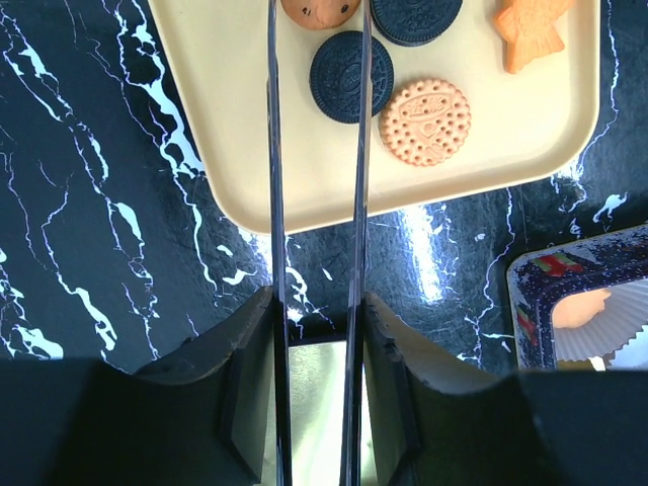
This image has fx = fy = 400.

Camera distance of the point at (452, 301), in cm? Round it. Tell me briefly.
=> Looks like 27 cm.
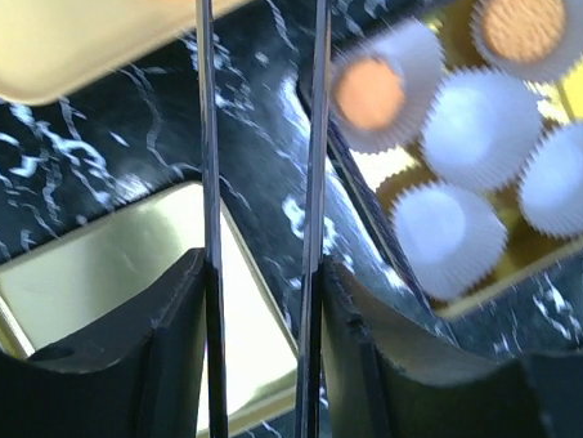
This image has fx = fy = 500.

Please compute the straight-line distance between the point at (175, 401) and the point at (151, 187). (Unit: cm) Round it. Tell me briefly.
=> Roughly 24 cm in a straight line.
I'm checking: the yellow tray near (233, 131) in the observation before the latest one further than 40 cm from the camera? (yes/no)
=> No.
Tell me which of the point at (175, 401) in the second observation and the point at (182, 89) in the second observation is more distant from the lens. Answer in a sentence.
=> It would be the point at (182, 89) in the second observation.
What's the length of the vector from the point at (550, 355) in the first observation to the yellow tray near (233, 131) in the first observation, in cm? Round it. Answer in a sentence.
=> It comes to 22 cm.
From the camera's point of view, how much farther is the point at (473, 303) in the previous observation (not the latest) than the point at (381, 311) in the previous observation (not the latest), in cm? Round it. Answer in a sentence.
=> The gap is 15 cm.
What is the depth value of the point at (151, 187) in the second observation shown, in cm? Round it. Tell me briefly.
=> Maybe 32 cm.
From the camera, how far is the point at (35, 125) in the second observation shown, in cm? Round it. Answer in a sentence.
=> It's about 30 cm away.
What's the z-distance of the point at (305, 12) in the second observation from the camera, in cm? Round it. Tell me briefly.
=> Roughly 30 cm from the viewpoint.
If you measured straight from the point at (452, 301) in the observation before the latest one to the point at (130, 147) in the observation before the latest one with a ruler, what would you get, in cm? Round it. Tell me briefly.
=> 23 cm
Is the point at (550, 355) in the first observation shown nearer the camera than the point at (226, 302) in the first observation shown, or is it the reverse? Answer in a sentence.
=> Pretty sure it's the point at (550, 355) in the first observation shown.
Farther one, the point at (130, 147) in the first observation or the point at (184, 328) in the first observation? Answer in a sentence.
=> The point at (184, 328) in the first observation is the farther one.
